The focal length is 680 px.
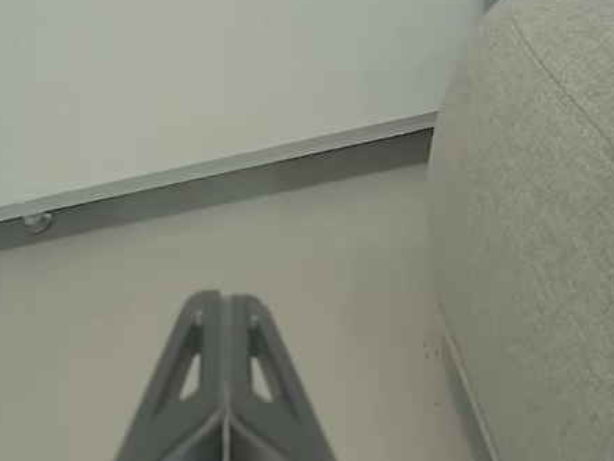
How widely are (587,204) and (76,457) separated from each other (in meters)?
0.460

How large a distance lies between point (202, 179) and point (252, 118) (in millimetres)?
149

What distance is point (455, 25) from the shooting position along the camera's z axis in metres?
0.664

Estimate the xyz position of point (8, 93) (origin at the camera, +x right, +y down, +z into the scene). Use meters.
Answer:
(-0.289, -0.134, 0.631)

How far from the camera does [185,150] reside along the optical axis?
2.310 ft

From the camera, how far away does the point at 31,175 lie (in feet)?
2.277

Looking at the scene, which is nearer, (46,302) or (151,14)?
(151,14)

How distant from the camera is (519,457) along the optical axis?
337 mm

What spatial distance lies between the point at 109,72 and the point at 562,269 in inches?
19.02

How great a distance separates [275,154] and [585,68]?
1.438 feet

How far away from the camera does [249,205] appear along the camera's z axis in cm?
76.6

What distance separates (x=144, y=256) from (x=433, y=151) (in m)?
0.392

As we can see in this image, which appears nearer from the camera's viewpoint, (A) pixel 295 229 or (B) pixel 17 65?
(B) pixel 17 65

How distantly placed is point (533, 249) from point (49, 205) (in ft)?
1.859

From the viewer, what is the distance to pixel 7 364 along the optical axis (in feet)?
2.115

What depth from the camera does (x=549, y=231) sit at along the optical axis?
298mm

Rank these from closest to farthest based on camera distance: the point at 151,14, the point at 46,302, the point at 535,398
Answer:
the point at 535,398
the point at 151,14
the point at 46,302

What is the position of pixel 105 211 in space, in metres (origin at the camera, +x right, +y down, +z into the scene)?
(-0.242, -0.024, 0.800)

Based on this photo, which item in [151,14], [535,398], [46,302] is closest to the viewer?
[535,398]

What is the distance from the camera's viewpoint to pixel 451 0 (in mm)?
646

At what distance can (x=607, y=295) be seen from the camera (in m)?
0.261

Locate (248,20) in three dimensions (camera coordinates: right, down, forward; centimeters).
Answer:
(-5.4, -19.2, 62.5)

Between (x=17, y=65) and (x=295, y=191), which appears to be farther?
(x=295, y=191)
